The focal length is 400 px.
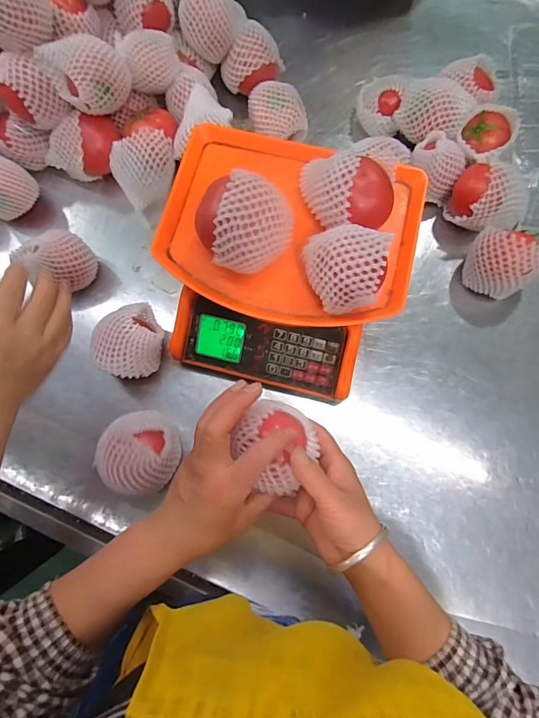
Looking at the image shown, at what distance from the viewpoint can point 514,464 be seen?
50.5 centimetres

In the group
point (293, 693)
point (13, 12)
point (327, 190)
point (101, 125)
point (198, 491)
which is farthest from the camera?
point (101, 125)

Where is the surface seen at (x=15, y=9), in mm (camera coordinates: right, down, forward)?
(-298, -411, 465)

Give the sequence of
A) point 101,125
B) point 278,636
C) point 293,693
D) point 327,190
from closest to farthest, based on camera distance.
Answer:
point 293,693 → point 278,636 → point 327,190 → point 101,125

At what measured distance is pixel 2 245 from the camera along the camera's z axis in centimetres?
60.0

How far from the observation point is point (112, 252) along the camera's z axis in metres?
0.579

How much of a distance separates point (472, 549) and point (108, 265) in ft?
2.013

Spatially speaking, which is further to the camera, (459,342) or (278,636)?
(459,342)

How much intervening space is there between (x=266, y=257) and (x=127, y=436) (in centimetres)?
24.9

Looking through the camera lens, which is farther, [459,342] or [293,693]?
[459,342]

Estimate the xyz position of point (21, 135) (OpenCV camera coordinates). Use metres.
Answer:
(-0.348, -0.314, 0.556)

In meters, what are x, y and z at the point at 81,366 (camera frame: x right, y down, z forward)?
(-0.254, 0.010, 0.535)

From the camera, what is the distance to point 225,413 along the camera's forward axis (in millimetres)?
310

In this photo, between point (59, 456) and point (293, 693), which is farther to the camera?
point (59, 456)

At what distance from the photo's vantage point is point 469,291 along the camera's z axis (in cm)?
55.8

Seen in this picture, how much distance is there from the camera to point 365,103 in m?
0.587

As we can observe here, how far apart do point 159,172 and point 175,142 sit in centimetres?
4.8

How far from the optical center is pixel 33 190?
56.8cm

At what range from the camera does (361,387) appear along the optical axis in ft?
1.770

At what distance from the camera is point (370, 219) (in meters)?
0.409

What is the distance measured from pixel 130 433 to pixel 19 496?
7.93 inches

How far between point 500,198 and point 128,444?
0.552 m

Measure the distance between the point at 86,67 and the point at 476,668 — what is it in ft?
2.407
